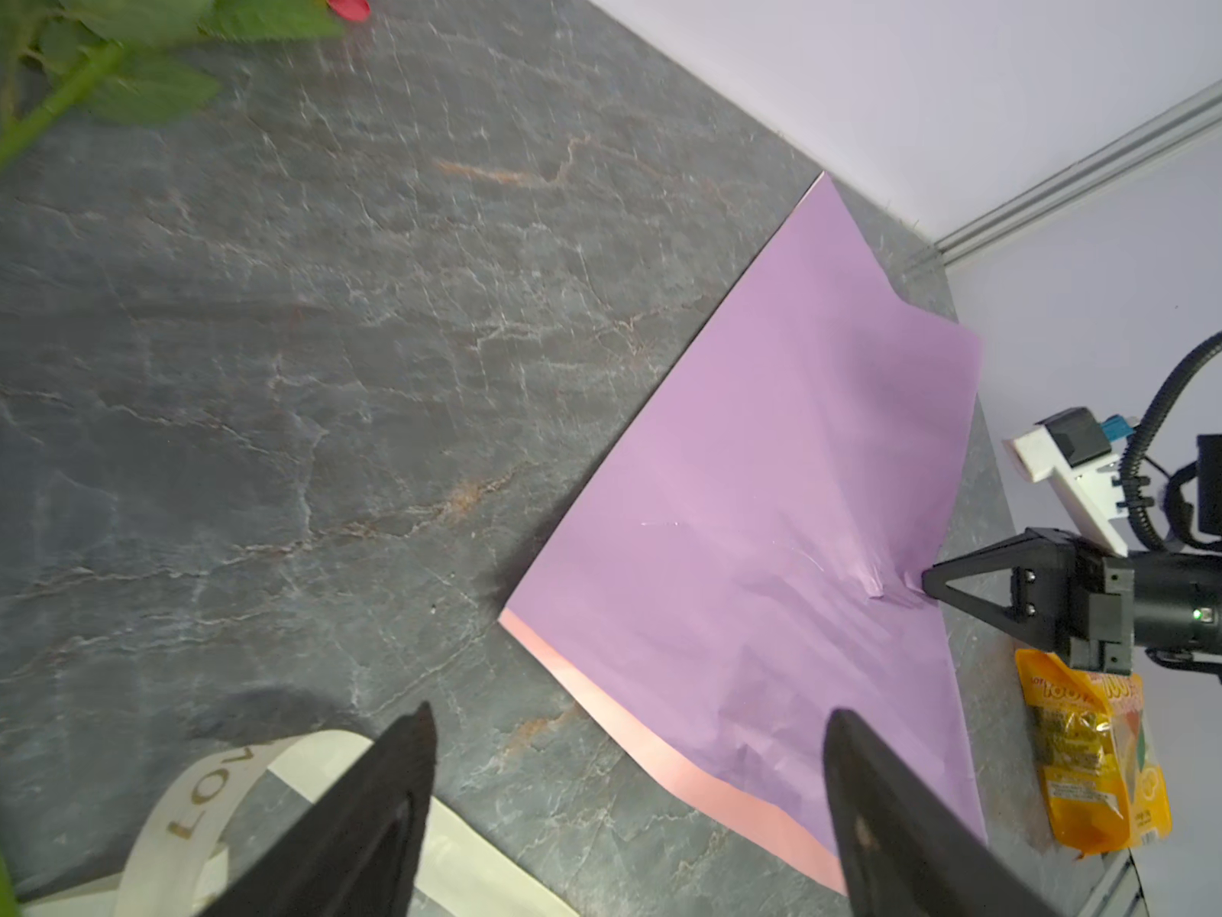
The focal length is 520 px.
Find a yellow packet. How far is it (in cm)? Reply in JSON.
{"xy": [1104, 781], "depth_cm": 45.9}
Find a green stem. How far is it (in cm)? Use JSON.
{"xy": [105, 59], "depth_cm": 18.8}
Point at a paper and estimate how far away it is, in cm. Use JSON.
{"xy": [716, 603], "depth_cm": 30.0}
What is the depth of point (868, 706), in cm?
35.1
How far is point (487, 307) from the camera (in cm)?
26.6
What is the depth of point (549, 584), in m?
0.24
